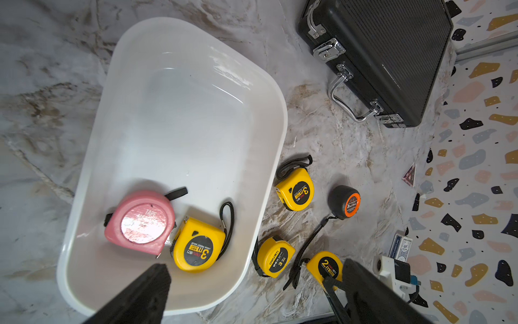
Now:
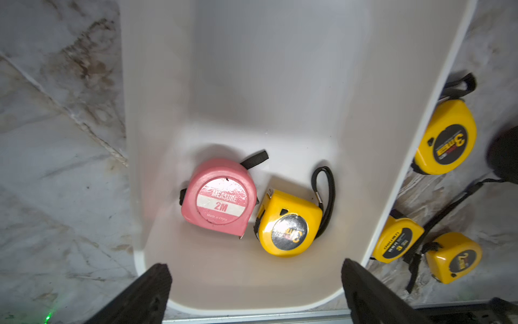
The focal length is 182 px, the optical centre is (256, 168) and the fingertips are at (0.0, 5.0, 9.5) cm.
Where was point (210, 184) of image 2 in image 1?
[136, 209]
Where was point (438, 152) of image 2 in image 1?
[295, 197]
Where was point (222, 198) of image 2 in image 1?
[144, 221]
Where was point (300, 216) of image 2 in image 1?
[208, 237]
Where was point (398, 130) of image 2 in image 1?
[262, 180]
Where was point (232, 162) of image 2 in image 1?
[158, 193]
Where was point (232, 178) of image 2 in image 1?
[156, 205]
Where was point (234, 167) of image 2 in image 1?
[158, 197]
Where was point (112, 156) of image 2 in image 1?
[41, 180]
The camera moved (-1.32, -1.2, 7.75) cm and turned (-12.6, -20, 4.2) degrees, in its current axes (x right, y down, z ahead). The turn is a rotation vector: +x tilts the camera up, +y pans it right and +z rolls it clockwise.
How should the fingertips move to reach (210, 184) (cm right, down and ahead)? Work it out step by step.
In image 1: (136, 209)
Lens distortion: small, but non-square pixels can throw off triangulation
Depth ≈ 14.4 cm
Right of the camera = (x - centre x) · depth / focal length = (210 - 256) · 14.4 / 182 = -3.6 cm
Down from the camera = (y - centre y) · depth / focal length = (184 - 168) · 14.4 / 182 = 1.3 cm
From the fingertips = (right, down, depth) - fingertips = (-3.6, 1.3, 14.4) - (0.0, 5.0, 9.5) = (-3.6, -3.7, 4.9) cm
Would closing now pinch that exact spot? no
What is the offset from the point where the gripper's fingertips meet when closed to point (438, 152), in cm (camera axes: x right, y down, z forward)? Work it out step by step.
In image 1: (295, 197)
Lens distortion: small
With the camera's turn undone = (295, 197) rotated by (12.6, 20, -4.2) degrees = (370, 152)
Parallax in x = 370 - 438 = -68 px
Pixels from centre = 370 - 256 = 114 px
Depth = (focal length · move right - pixels from centre · move ahead) / parallax = (182 · (-1.32) - 114 · 7.75) / (-68) = (-240.24 - 883.5) / (-68) = -1123.74 / (-68) = 16.5 cm
Right of the camera = (x - centre x) · depth / focal length = (438 - 256) · 16.5 / 182 = 16.5 cm
Down from the camera = (y - centre y) · depth / focal length = (152 - 168) · 16.5 / 182 = -1.5 cm
From the fingertips = (right, down, depth) - fingertips = (16.5, -1.5, 16.5) - (0.0, 5.0, 9.5) = (16.5, -6.5, 7.0) cm
Would closing now pinch that exact spot? no
